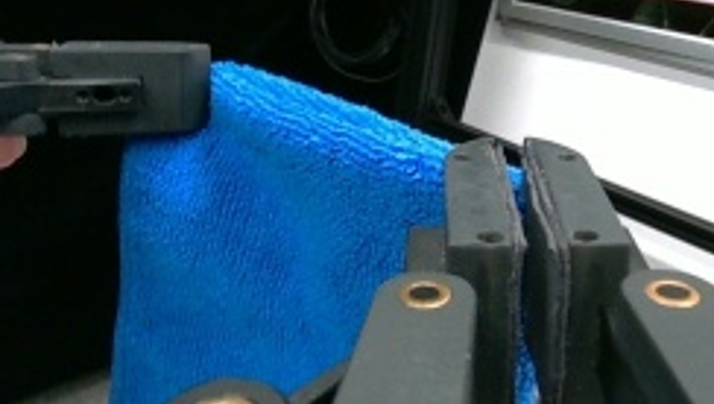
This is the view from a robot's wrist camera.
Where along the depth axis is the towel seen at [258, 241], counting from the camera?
19 cm.
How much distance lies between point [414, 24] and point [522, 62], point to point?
34 cm.
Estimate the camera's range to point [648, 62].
126 cm.
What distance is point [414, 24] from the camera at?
134 cm.
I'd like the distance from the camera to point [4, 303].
130 cm.
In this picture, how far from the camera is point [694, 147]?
122 cm.
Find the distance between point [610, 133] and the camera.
136 cm.
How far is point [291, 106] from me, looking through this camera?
18 cm.
